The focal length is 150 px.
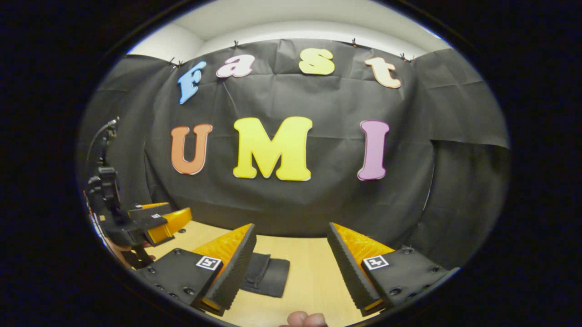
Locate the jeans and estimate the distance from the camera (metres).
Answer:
(268, 274), 0.383 metres

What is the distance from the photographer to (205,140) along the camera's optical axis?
0.623m

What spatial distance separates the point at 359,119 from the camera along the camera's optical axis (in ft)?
1.975

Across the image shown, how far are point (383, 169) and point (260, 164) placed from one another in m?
0.594

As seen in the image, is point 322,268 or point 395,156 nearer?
point 322,268

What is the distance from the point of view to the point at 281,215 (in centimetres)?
65.3

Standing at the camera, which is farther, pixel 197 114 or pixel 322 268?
pixel 197 114

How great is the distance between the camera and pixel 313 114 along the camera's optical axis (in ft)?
2.019

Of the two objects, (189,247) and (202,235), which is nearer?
(189,247)

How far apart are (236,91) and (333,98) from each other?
0.496m

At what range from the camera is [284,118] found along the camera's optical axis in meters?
0.619

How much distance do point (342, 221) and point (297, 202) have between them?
267 millimetres

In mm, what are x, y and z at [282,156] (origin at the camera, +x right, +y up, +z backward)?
(-40, 56, -626)

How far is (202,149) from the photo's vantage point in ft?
2.053

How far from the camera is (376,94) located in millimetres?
584

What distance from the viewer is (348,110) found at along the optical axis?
0.608 m

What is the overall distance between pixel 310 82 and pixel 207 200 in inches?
34.44

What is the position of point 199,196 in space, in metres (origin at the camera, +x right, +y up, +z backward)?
(-0.487, -0.175, -0.643)
